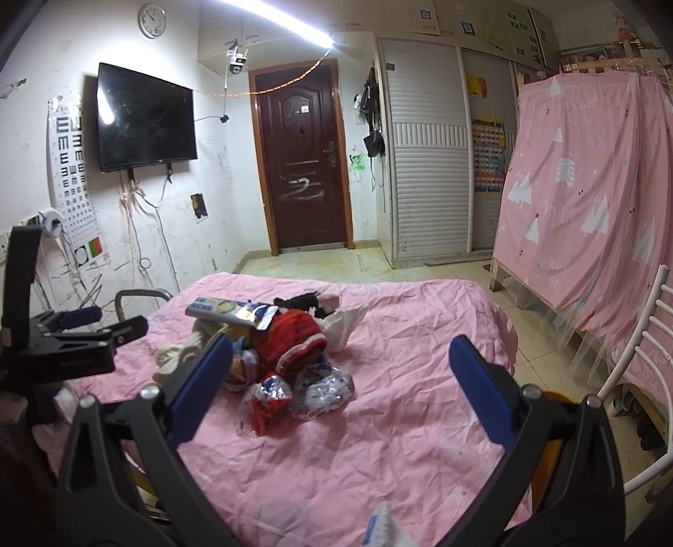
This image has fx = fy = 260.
[request] Order the surface at column 260, row 194 and the surface at column 486, row 217 by distance to the camera: which is closest?
[reply] The surface at column 486, row 217 is nearer the lens.
[request] Order the surface at column 397, row 476 and the surface at column 286, row 239 by distance to the camera: which is closest?
[reply] The surface at column 397, row 476 is nearer the lens.
[request] Order the surface at column 434, row 259 and the surface at column 521, row 156 by distance to the camera: which is closest?
[reply] The surface at column 521, row 156 is nearer the lens.
[request] Depth of the surface at column 280, row 110 from the viewer (meters)?
[reply] It's roughly 2.23 m from the lens.
[request] What's the distance between the surface at column 260, row 194 and the surface at column 521, row 156 (meters)?
[reply] Best guess: 2.38 m.
[request] Measure the surface at column 397, row 476 to the surface at column 486, row 217, straight line. In meters, please.
[reply] The distance is about 2.46 m.
